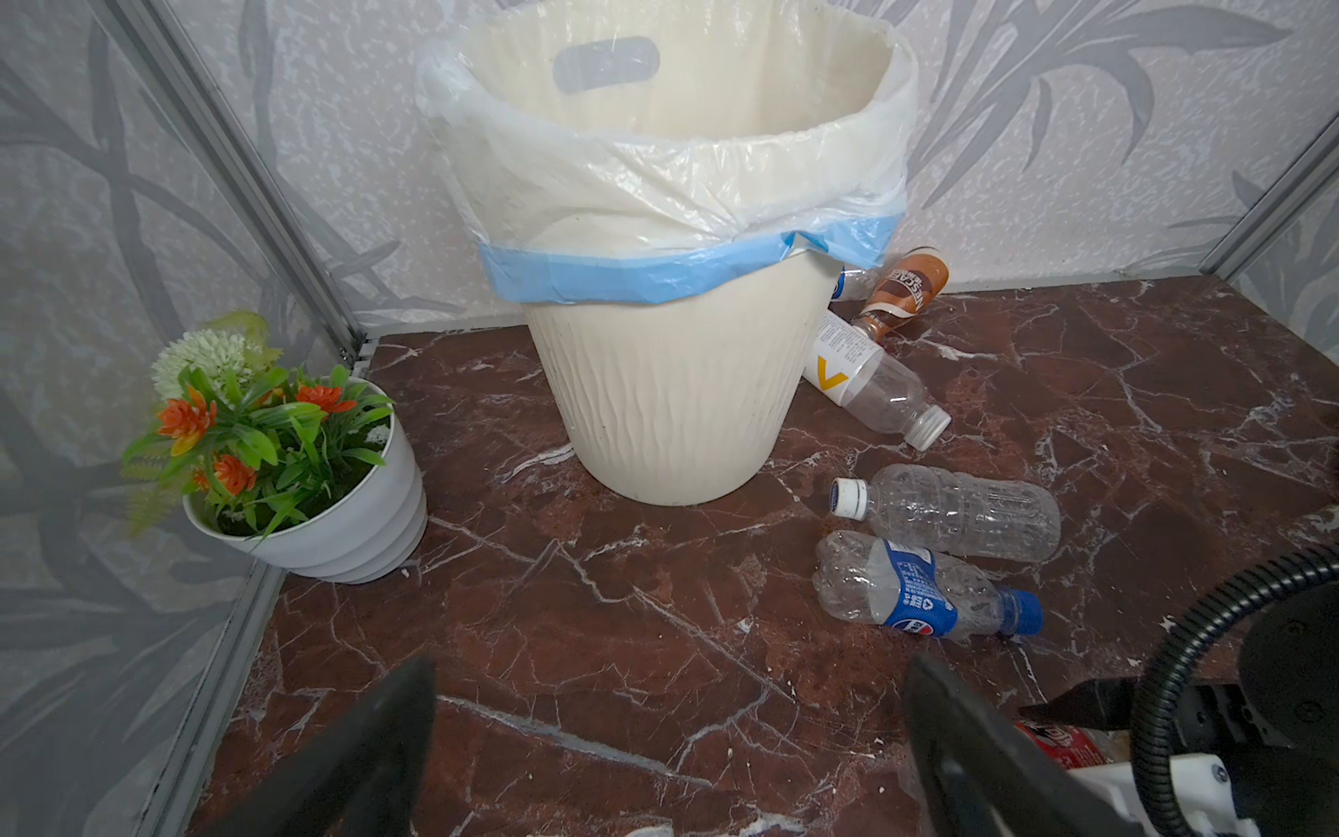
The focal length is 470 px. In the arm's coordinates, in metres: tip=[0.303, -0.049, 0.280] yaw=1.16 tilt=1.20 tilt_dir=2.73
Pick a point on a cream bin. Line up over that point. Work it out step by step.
Cream bin: pixel (674, 406)
Spot straight below the gripper: (660, 811)
Error right in the picture ≈ 0.010 m
Error up in the picture ≈ 0.188 m
Picture right, in the arm's axes = (cos(yaw), sin(yaw)) = (cos(1.16), sin(1.16)) = (0.399, 0.917)
Picture up, in the arm's axes = (-sin(yaw), cos(yaw)) = (-0.917, 0.399)
Move = error right × picture right + error up × picture up = 0.010 × (0.399, 0.917) + 0.188 × (-0.917, 0.399) = (-0.168, 0.084) m
New position = tip + move = (0.303, -0.049) + (-0.168, 0.084) = (0.135, 0.035) m
Length of the move = √((-0.168)² + 0.084²) = 0.188 m
Already lined up (within 0.02 m)? 0.188 ≥ 0.02, so no
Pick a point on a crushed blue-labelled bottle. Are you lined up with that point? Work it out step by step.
Crushed blue-labelled bottle: pixel (913, 593)
Spot straight below the gripper: (660, 811)
Error right in the picture ≈ 0.177 m
Error up in the picture ≈ 0.107 m
Picture right, in the arm's axes = (cos(yaw), sin(yaw)) = (cos(1.16), sin(1.16)) = (0.399, 0.917)
Picture up, in the arm's axes = (-sin(yaw), cos(yaw)) = (-0.917, 0.399)
Move = error right × picture right + error up × picture up = 0.177 × (0.399, 0.917) + 0.107 × (-0.917, 0.399) = (-0.027, 0.205) m
New position = tip + move = (0.303, -0.049) + (-0.027, 0.205) = (0.276, 0.156) m
Length of the move = √((-0.027)² + 0.205²) = 0.207 m
Lined up (within 0.02 m)? 0.207 ≥ 0.02, so no
